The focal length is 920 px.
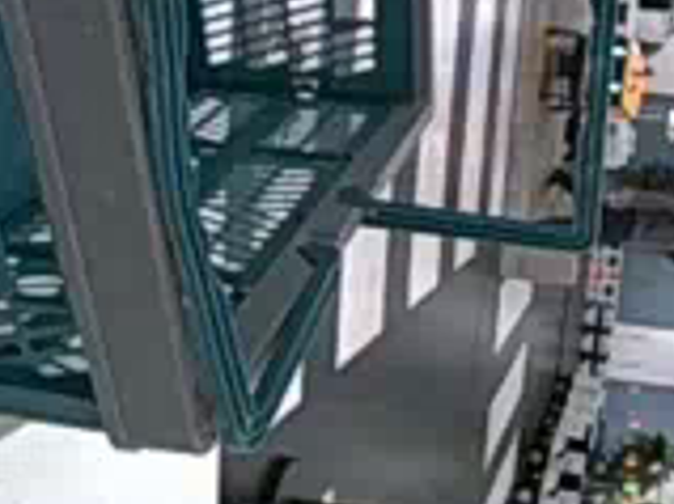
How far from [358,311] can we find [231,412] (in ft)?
10.534

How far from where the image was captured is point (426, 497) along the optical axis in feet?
16.792

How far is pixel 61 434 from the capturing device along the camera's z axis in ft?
1.575

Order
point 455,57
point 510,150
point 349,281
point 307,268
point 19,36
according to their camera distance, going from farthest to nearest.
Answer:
point 510,150, point 455,57, point 349,281, point 307,268, point 19,36

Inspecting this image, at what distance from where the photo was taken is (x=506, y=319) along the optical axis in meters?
7.222

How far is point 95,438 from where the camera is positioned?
1.697 feet

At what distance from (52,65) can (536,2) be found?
6563 millimetres

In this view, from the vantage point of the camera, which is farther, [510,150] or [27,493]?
[510,150]

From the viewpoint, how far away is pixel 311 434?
3.180 m

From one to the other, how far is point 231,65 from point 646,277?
11.302 meters

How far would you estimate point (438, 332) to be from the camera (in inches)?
192.93

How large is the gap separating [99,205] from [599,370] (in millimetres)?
11635

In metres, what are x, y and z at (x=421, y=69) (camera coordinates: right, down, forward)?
(0.051, -0.106, 0.539)

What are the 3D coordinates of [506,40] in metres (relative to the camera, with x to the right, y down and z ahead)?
(1.060, -1.324, 5.648)

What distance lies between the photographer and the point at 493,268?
631.0 centimetres

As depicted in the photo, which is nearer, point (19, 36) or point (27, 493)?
point (19, 36)

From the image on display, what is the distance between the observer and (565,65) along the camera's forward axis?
6.813 metres

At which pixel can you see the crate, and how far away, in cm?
[95, 218], 27.6 cm
